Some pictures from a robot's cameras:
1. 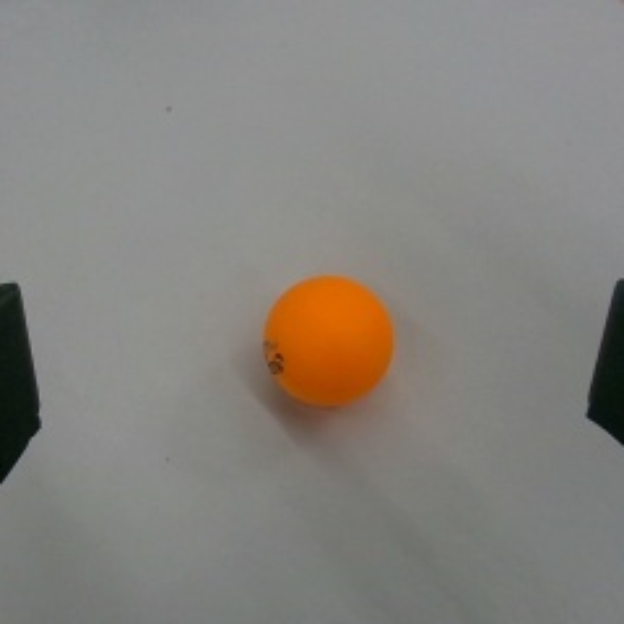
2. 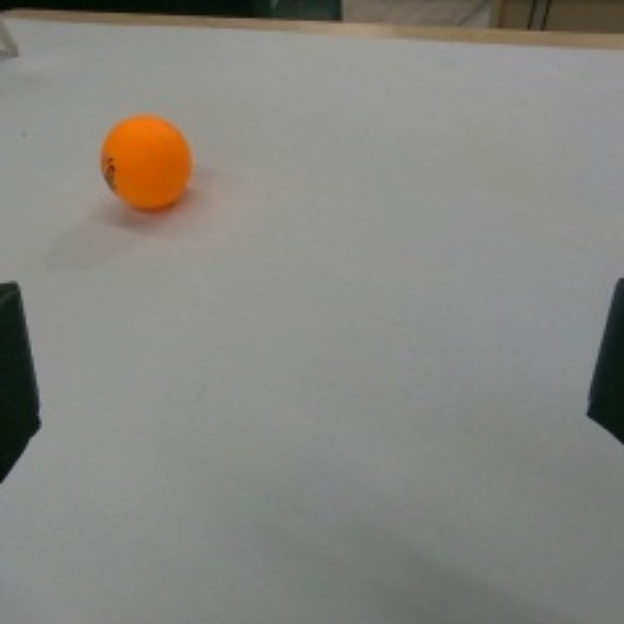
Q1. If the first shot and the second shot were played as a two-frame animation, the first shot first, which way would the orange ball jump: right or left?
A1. Left

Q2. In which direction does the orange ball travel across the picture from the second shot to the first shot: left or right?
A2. Right

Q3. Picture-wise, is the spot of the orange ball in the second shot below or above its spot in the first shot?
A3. Above

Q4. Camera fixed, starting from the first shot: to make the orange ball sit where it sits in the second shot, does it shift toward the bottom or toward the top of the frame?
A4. Toward the top

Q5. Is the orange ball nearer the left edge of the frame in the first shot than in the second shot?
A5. No

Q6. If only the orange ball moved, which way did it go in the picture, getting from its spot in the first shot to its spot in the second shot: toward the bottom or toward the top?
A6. Toward the top

